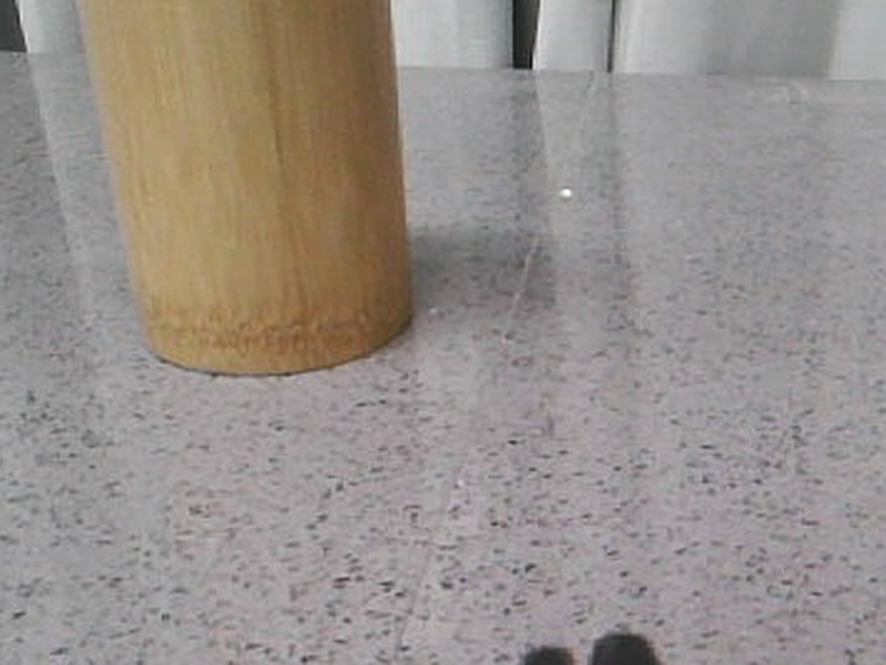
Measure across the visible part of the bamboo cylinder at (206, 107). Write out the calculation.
True size ≈ 7.5 cm
Opposite edges: (99, 117), (397, 91)
Size in the image = √((397 - 99)² + (117 - 91)²) = 299 px
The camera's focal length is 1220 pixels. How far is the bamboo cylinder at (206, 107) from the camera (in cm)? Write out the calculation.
Distance = focal length × true size / size in the image = 1220 × 7.5 / 299 = 30.6 cm
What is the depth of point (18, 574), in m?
0.26
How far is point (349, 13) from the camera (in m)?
0.30
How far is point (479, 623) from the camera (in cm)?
24.2
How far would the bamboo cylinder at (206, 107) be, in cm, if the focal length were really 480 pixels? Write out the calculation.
Distance = focal length × true size / size in the image = 480 × 7.5 / 299 = 12.0 cm
